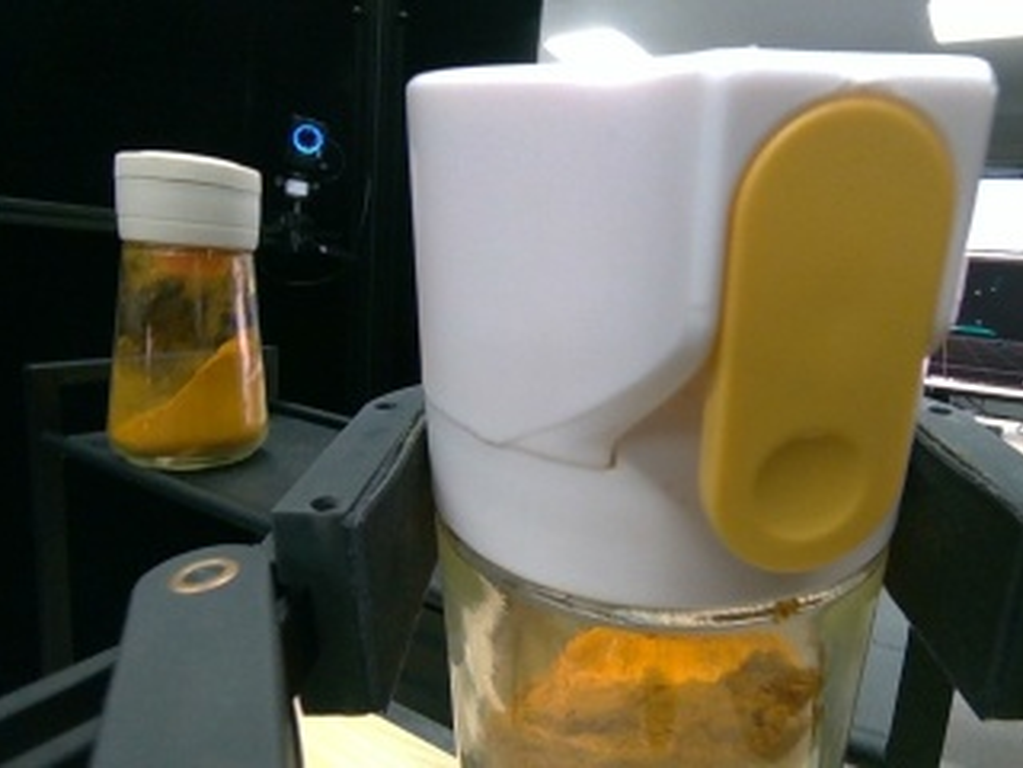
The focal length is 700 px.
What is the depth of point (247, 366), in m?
0.302
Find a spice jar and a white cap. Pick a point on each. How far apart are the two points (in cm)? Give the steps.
Spice jar: pixel (187, 392), depth ≈ 28.2 cm
White cap: pixel (187, 193), depth ≈ 26.5 cm
Offset in the image plane ≈ 7.7 cm
Depth offset = 28.2 − 26.5 = 1.7 cm
Distance = √(offset in the image plane² + depth offset²) = √(7.7² + 1.7²) = 7.9 cm
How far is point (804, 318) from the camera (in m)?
0.058
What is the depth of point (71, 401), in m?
0.317
